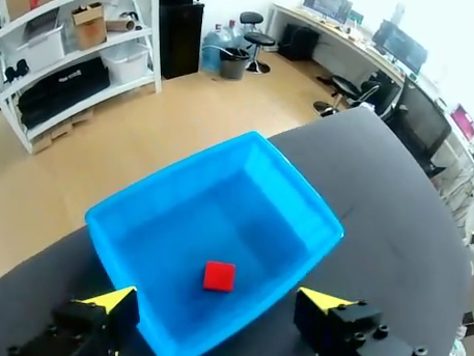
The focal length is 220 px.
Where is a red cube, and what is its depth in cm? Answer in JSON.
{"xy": [220, 275], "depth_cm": 21.7}
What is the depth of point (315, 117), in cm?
158.7
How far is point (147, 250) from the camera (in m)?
0.247
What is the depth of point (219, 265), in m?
0.221
